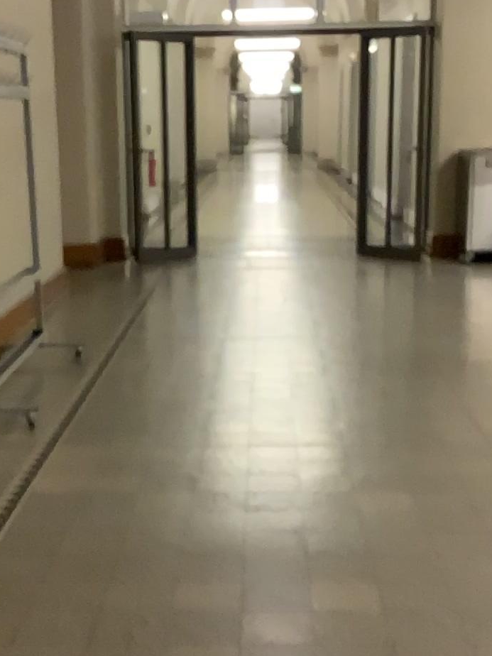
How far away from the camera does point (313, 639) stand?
299cm

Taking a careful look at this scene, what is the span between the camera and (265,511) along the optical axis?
3.96 m

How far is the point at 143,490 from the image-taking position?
13.7 feet

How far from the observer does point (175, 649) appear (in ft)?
9.60
